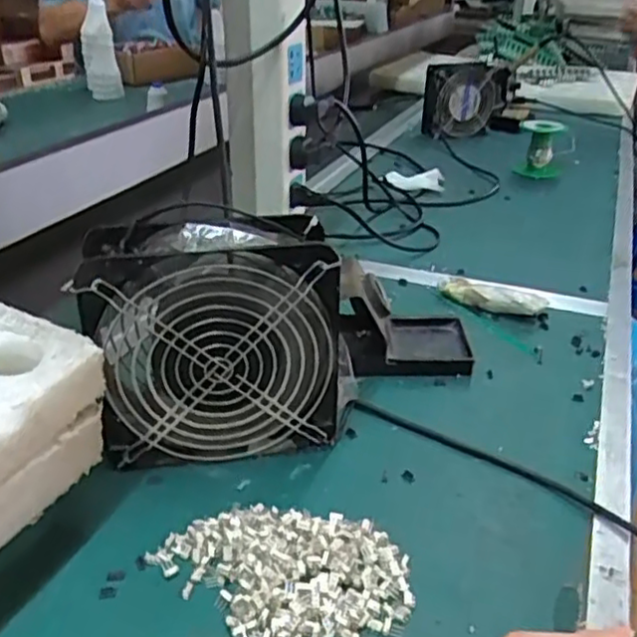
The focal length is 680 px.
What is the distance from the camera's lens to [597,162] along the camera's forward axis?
41.45 inches

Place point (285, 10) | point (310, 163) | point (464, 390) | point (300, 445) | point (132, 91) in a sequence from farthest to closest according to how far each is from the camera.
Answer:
point (132, 91), point (310, 163), point (285, 10), point (464, 390), point (300, 445)

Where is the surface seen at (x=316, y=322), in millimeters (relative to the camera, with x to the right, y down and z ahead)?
(-2, 3, 411)

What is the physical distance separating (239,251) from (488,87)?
99.6cm

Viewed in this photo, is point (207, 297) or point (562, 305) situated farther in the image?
point (562, 305)

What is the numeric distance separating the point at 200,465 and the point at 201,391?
0.06 metres

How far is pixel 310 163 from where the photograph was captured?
2.237 ft

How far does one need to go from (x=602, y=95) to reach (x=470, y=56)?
521 millimetres

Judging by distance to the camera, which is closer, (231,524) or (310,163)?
(231,524)

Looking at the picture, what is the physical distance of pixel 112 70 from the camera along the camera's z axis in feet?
4.97

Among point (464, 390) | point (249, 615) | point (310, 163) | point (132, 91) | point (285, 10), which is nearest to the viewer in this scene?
point (249, 615)

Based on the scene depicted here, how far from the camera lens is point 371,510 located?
40.7 centimetres

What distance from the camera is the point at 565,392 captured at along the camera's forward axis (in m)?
0.52

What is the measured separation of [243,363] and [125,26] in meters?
1.69

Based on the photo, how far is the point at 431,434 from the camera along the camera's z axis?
472 mm

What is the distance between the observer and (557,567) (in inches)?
14.63

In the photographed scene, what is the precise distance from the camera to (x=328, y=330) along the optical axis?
421mm

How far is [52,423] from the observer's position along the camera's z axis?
330 millimetres

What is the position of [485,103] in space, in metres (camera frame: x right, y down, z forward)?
(0.303, -0.392, 1.232)

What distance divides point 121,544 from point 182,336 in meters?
0.12

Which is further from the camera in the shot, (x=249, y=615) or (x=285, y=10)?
(x=285, y=10)

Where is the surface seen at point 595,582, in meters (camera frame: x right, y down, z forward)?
(0.148, 0.141, 0.363)

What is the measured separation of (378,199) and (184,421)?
52.3cm
